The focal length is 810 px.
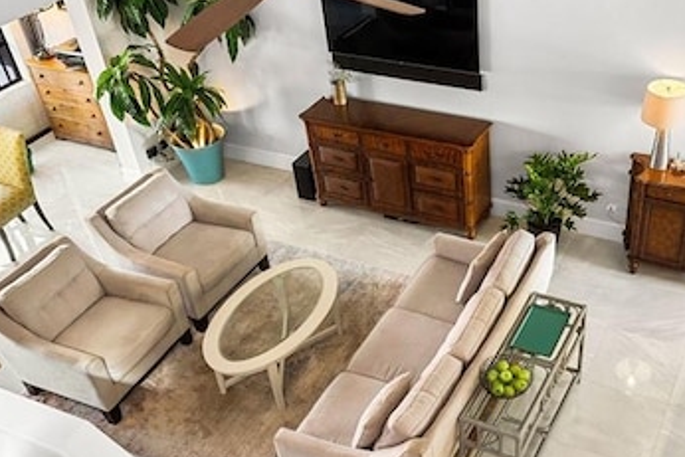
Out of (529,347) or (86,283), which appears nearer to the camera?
(529,347)

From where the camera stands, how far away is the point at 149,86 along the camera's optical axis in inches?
280

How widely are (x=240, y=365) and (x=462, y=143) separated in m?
2.35

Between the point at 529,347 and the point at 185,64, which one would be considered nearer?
the point at 529,347

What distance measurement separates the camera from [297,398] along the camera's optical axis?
5.28m

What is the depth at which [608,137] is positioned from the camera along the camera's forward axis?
19.0 feet

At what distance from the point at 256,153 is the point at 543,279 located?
11.8 feet

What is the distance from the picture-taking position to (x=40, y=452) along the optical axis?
10.3ft

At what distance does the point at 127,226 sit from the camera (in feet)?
19.8

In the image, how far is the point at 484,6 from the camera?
5.78m

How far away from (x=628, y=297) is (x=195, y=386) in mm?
3106

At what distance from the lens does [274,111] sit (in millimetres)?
7480

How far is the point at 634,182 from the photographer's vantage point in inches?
218

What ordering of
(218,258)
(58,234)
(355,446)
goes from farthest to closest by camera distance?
(58,234) → (218,258) → (355,446)

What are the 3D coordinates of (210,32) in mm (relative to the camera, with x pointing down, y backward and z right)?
(-664, -2889, -438)

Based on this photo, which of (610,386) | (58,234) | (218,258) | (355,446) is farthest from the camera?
(58,234)

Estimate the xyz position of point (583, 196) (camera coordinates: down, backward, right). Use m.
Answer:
(-0.24, -5.86, 1.78)

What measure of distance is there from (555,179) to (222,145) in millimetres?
3440

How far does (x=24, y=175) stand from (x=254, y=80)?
2.02 meters

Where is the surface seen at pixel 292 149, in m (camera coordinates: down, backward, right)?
(-0.72, -7.64, -0.44)

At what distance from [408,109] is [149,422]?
309 cm

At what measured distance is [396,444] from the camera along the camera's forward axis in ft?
13.2

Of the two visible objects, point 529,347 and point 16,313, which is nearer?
point 529,347
